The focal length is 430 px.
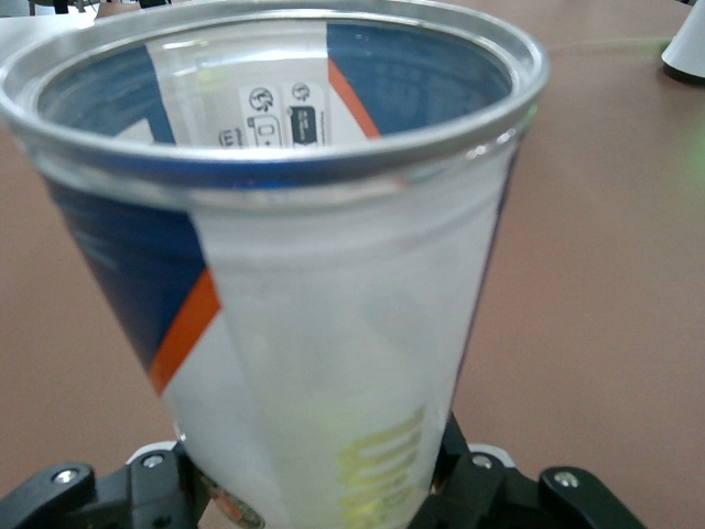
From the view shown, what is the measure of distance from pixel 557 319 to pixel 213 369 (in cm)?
26.0

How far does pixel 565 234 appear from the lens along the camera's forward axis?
348 millimetres

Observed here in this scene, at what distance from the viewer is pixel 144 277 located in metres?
0.075

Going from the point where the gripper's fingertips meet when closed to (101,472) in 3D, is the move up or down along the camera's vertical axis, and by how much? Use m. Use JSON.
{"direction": "down", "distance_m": 0.044}

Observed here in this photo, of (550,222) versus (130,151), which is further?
(550,222)

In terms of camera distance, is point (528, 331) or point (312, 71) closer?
point (312, 71)

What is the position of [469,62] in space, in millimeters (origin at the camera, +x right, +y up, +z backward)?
(29, 53, -108)

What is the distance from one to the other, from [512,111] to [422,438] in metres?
0.081

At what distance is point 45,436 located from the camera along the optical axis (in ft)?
0.779

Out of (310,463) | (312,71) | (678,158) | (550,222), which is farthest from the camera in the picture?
(678,158)

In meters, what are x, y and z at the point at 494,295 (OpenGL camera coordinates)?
(0.098, -0.019, -0.303)

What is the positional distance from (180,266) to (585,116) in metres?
0.558

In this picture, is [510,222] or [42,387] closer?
[42,387]

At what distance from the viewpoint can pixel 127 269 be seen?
75 mm

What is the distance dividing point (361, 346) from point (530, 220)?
1.054 ft

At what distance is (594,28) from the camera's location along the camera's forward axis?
2.473 ft

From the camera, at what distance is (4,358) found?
0.912 ft

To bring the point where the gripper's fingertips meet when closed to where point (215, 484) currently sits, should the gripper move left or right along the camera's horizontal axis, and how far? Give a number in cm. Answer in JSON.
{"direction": "left", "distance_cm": 2.8}

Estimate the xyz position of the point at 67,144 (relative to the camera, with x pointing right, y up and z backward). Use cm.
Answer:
(-4.3, 1.9, -6.3)

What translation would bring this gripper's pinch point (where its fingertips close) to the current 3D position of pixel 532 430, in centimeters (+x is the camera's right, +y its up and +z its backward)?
(10.6, -2.5, -6.6)

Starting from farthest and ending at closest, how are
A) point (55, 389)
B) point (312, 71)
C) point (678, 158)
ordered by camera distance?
point (678, 158) → point (55, 389) → point (312, 71)

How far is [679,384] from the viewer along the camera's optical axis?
9.72 inches

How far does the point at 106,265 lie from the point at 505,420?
0.221 m

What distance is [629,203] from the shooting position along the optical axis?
0.375 meters

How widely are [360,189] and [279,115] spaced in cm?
8.1

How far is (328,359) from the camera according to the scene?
0.083m

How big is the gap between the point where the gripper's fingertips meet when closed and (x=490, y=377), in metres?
0.129
